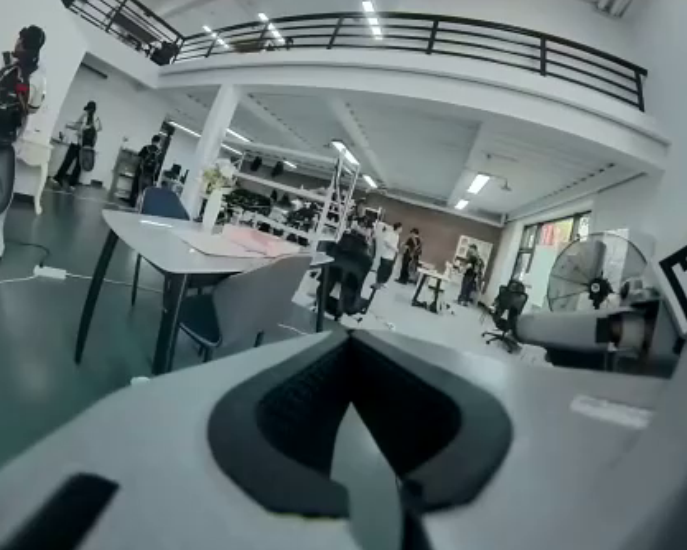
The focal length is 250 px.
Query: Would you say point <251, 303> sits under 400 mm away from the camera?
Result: No
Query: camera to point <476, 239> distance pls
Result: About 515 cm
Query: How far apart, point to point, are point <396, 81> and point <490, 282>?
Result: About 489 cm
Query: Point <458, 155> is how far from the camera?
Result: About 363 cm
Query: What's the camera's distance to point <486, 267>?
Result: About 519 cm
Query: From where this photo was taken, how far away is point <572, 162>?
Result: About 242 cm
